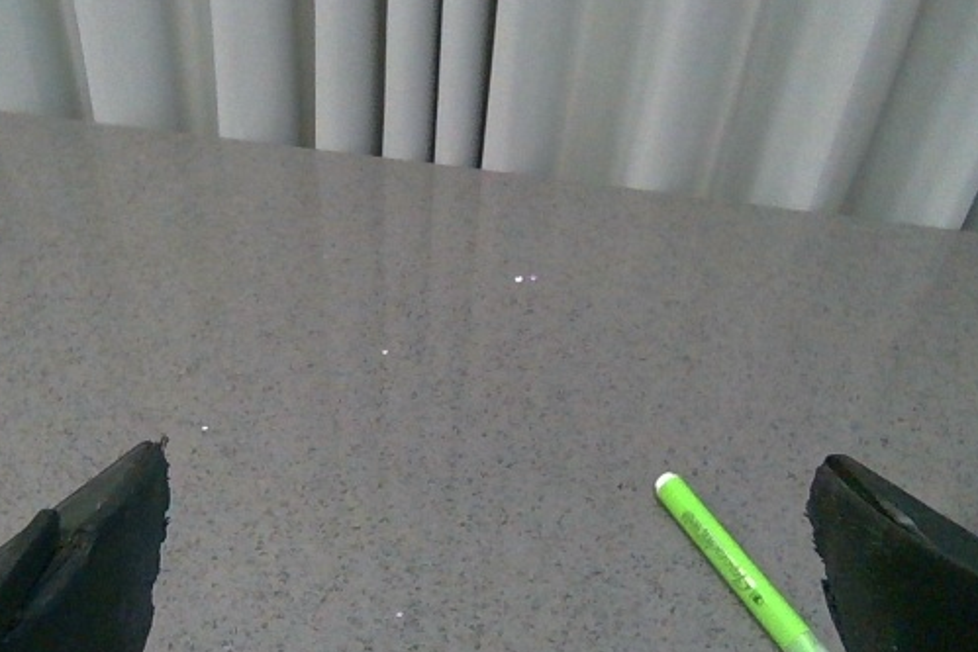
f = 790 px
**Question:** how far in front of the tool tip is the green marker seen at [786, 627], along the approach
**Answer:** 14.0 centimeters.

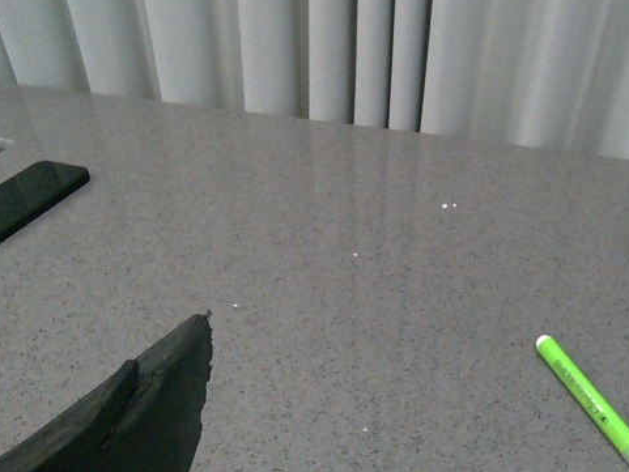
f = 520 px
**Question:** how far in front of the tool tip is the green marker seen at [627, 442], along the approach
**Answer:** 13.8 centimeters.

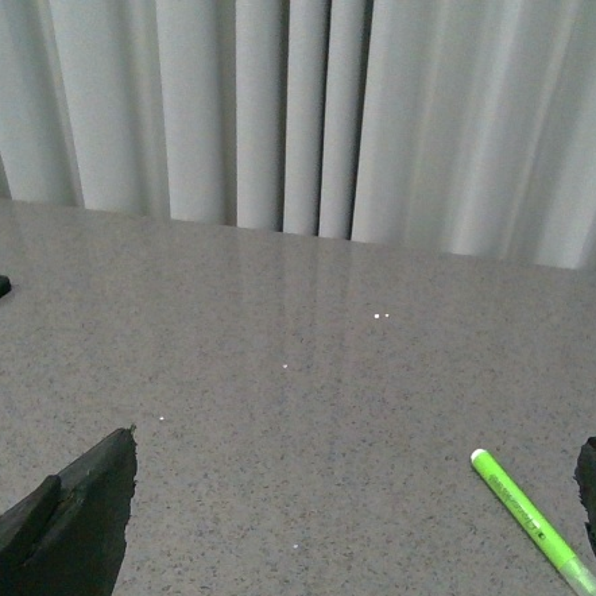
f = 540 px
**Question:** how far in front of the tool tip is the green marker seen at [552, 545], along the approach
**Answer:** 14.7 centimeters.

